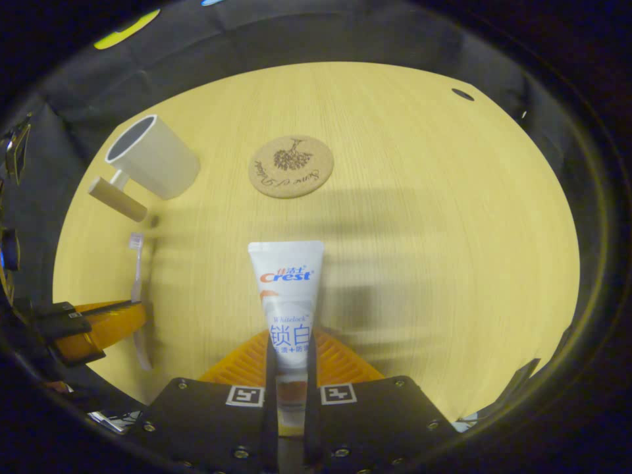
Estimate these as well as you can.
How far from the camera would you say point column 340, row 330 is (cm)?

About 15.9 cm.

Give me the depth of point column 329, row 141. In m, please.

About 0.232 m.

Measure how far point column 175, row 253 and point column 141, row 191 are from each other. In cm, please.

About 16.1 cm.

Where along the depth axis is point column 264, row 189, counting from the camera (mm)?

About 212 mm.

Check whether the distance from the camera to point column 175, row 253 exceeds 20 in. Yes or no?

No.

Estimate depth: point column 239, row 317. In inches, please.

About 6.6 in.

